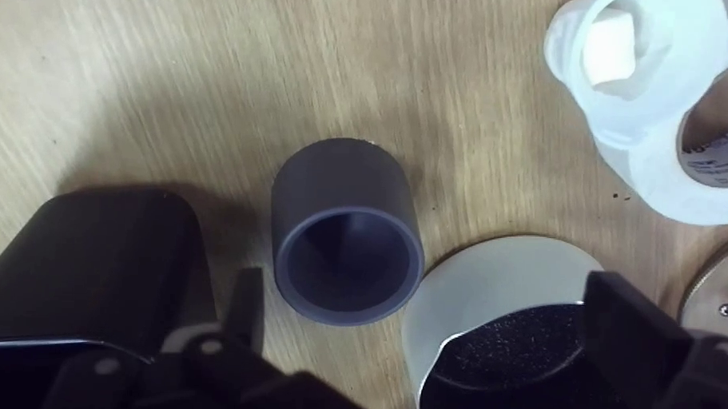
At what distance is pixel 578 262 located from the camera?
410 millimetres

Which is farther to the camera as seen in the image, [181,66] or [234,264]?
[234,264]

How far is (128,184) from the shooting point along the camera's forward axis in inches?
14.95

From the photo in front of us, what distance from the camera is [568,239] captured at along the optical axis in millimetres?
437

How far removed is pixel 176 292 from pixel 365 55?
0.175 meters

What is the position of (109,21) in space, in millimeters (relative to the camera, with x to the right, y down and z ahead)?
(-145, -104, 325)

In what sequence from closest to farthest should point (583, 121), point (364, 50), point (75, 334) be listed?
point (75, 334), point (364, 50), point (583, 121)

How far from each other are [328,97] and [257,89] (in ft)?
0.143

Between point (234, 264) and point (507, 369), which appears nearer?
point (234, 264)

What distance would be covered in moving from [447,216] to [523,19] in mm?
137

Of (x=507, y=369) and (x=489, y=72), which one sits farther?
(x=507, y=369)

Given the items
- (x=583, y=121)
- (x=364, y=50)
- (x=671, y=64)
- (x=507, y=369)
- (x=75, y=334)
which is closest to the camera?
(x=75, y=334)

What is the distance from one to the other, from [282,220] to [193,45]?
0.114 metres

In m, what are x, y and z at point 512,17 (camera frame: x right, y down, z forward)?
(0.085, -0.108, 0.350)

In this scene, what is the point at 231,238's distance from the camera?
40.6cm

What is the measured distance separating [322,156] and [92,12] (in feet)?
0.505

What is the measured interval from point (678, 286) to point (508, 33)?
25.6 cm

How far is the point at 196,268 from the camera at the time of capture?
35.2 centimetres

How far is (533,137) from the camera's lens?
391 millimetres

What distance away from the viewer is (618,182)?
0.416 meters

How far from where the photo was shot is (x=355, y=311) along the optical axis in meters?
0.354

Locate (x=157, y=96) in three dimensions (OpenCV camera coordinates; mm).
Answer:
(-125, -66, 350)

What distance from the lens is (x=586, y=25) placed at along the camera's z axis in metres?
0.290
